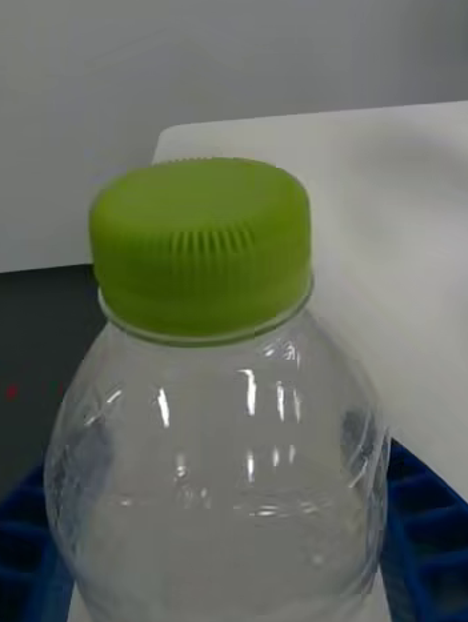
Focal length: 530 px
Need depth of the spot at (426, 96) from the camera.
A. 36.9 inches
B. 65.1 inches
B. 65.1 inches
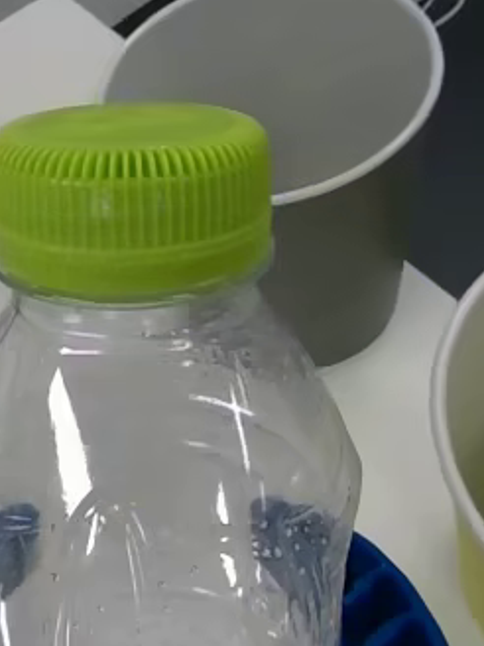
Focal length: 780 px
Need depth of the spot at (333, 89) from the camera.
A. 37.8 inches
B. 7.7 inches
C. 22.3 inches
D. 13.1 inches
C. 22.3 inches
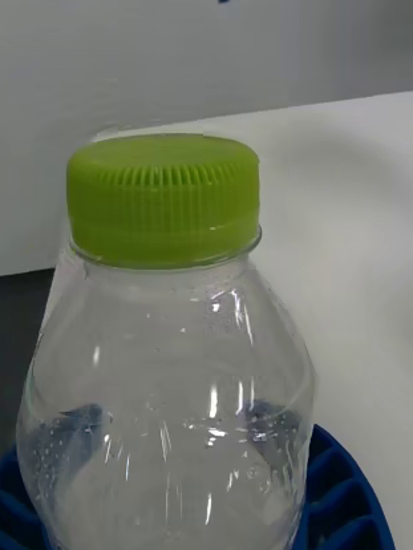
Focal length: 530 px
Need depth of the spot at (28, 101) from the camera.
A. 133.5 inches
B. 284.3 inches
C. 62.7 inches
C. 62.7 inches
